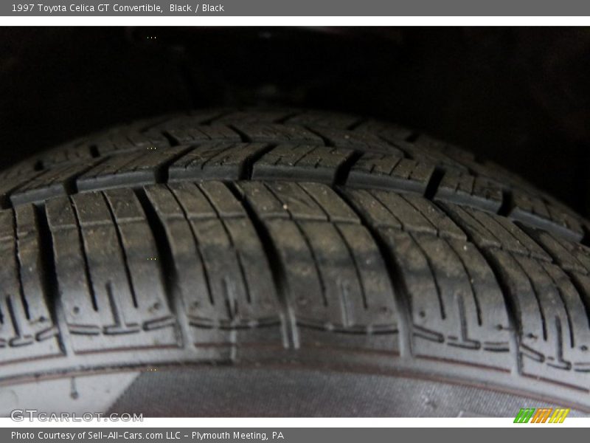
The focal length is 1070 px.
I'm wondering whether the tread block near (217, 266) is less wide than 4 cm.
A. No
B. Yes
B.

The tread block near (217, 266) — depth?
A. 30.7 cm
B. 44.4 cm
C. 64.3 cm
A.

